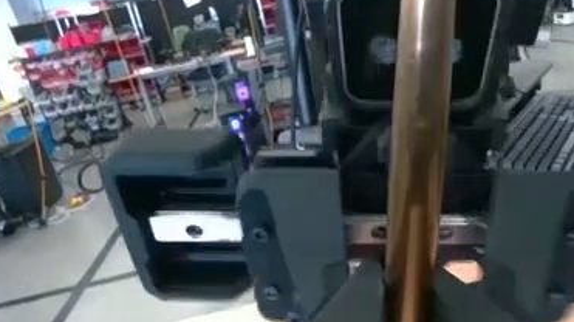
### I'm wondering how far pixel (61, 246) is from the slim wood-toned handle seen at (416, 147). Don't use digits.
twelve feet

